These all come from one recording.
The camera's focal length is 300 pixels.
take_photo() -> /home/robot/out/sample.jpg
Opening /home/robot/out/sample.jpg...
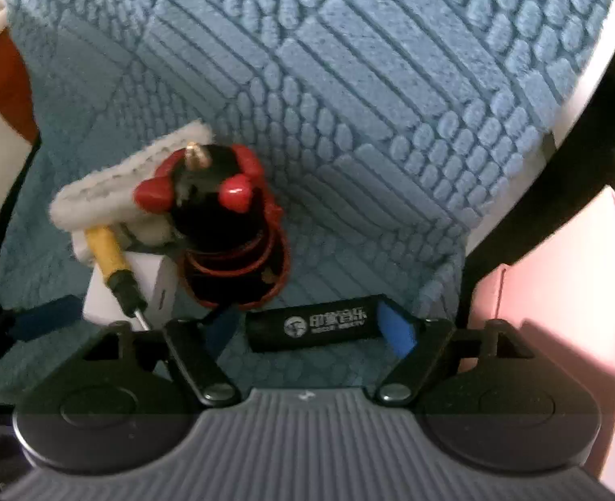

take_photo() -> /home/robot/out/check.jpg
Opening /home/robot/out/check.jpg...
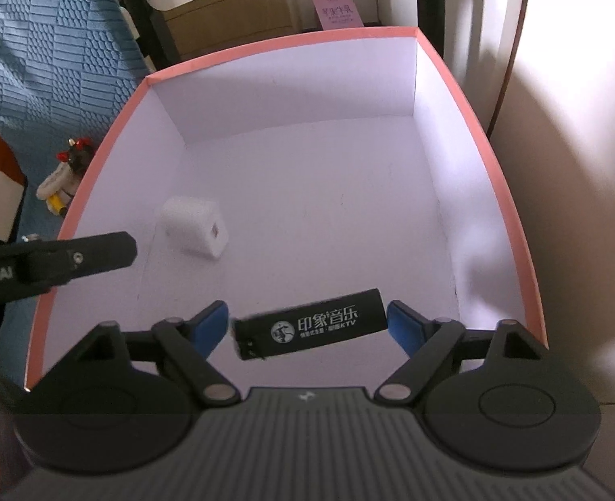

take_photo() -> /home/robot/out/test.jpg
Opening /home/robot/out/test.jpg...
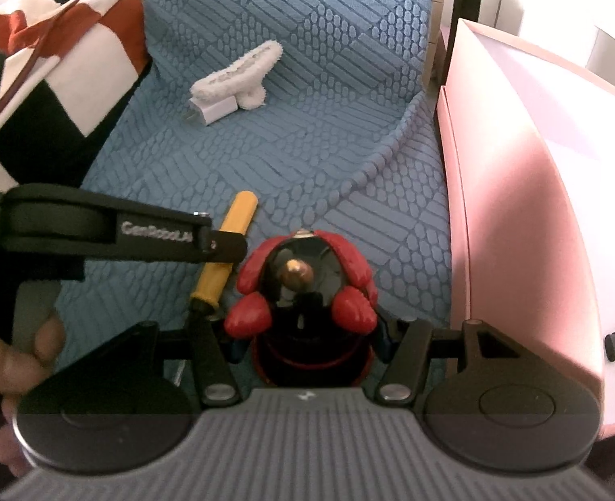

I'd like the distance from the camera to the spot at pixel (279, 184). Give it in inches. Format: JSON {"answer_in": 8.7}
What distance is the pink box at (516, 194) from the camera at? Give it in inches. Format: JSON {"answer_in": 4.4}
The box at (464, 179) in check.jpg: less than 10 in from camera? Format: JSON {"answer": true}
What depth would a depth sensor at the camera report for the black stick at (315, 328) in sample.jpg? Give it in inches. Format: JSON {"answer_in": 5.2}
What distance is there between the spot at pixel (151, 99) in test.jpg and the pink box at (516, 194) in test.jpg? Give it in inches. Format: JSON {"answer_in": 14.4}
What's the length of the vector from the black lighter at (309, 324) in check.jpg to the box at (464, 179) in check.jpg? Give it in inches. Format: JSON {"answer_in": 5.8}
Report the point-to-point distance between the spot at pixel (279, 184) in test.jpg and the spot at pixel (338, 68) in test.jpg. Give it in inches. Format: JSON {"answer_in": 6.8}
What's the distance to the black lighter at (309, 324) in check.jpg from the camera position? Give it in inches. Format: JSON {"answer_in": 4.8}
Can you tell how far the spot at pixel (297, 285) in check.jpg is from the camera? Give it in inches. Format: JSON {"answer_in": 9.2}
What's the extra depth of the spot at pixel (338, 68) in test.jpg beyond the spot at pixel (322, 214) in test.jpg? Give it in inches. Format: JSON {"answer_in": 3.1}
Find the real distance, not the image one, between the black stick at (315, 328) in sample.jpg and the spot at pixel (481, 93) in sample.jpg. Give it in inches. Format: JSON {"answer_in": 4.8}
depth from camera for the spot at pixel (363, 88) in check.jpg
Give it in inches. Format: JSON {"answer_in": 10.7}
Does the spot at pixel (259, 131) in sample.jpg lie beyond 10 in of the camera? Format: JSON {"answer": false}
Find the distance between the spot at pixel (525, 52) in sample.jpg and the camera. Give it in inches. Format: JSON {"answer_in": 2.6}
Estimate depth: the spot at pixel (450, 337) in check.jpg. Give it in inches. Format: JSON {"answer_in": 3.2}
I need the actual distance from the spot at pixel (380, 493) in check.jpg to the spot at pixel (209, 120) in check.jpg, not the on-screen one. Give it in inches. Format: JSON {"answer_in": 14.0}
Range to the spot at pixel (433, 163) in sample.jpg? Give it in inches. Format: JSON {"answer_in": 4.6}
